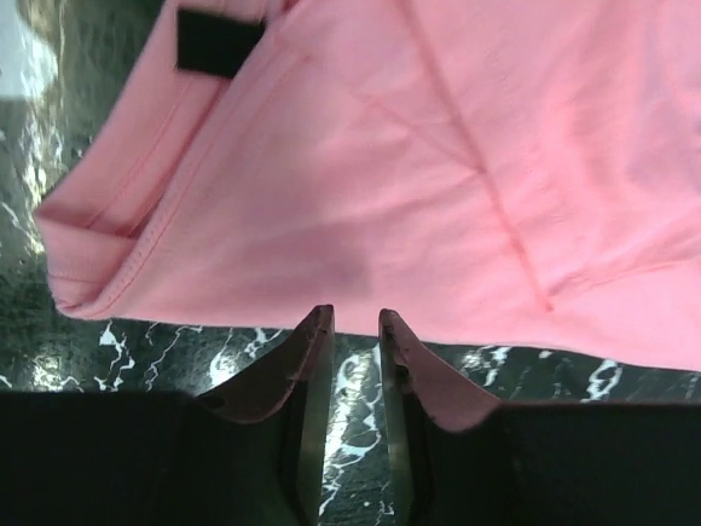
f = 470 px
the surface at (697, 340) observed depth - 0.275 meters
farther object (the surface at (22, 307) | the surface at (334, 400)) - The surface at (334, 400)
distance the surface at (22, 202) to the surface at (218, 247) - 0.055 meters
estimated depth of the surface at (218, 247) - 0.153 meters
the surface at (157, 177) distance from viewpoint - 0.137 meters
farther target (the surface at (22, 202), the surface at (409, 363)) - The surface at (22, 202)
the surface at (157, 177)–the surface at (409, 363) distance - 0.091 meters
